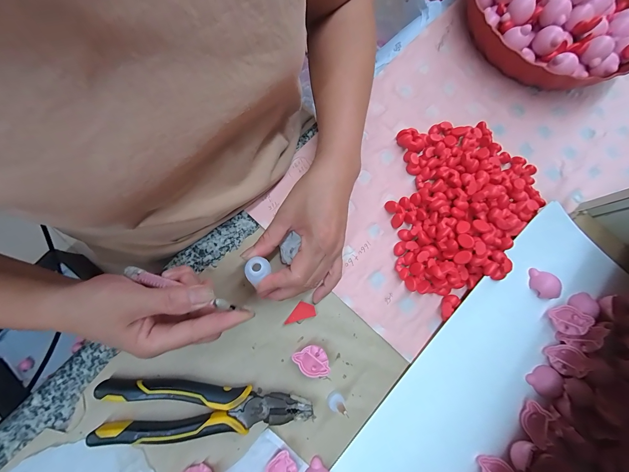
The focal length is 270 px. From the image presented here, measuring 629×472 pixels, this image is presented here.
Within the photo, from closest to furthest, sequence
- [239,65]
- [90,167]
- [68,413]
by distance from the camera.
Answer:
[90,167]
[239,65]
[68,413]

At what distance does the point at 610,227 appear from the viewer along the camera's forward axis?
31.3cm

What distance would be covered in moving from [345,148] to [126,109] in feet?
0.58

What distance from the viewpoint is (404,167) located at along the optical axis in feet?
1.10

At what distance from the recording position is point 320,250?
23.3 centimetres

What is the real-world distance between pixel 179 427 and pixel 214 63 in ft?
0.99

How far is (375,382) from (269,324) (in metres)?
0.12

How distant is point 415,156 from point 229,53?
0.746 ft

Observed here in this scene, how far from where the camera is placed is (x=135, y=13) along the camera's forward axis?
5.55 inches

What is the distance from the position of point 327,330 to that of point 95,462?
243mm

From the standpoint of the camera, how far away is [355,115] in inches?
11.05

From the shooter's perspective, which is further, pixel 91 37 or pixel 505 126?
pixel 505 126

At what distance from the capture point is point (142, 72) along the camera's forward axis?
15.9 centimetres

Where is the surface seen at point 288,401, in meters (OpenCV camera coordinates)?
(-0.025, 0.158, 0.260)

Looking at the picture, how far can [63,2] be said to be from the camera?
122 millimetres

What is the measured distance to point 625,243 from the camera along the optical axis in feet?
1.02

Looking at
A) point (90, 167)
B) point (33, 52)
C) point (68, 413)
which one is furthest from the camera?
point (68, 413)

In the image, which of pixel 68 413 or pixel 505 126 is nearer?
pixel 68 413

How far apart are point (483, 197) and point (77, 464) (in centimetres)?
47.7

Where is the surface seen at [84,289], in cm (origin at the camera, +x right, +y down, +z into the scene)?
(-17.8, 4.2, 21.0)

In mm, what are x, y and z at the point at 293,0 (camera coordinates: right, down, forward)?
(-14, -157, 181)

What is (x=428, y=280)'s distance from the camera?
0.30 m

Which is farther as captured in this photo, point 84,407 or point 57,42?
point 84,407
